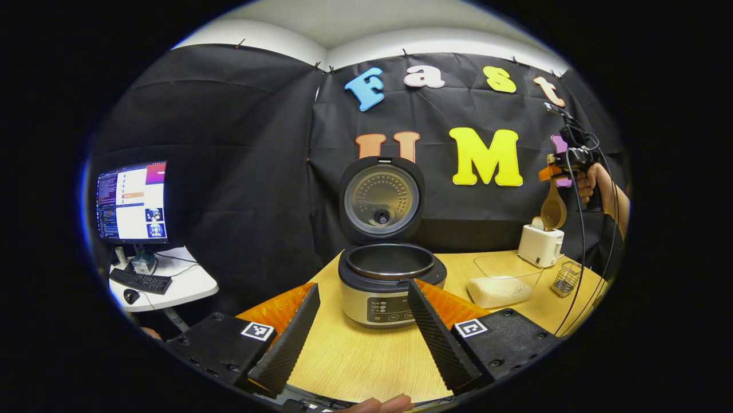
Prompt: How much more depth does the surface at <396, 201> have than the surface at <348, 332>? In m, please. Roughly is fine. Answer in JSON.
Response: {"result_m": 0.17}

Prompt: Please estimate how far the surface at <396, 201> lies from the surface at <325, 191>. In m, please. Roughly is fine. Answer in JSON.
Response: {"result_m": 0.54}

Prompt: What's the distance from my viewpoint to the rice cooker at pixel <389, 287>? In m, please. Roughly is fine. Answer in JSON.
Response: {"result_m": 0.25}

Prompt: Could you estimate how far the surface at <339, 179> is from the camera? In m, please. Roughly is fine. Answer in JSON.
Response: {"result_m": 0.84}

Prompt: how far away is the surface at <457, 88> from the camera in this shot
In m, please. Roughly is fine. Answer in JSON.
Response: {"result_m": 0.60}

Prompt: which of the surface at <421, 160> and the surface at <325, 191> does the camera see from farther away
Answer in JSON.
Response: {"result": "surface at <325, 191>"}

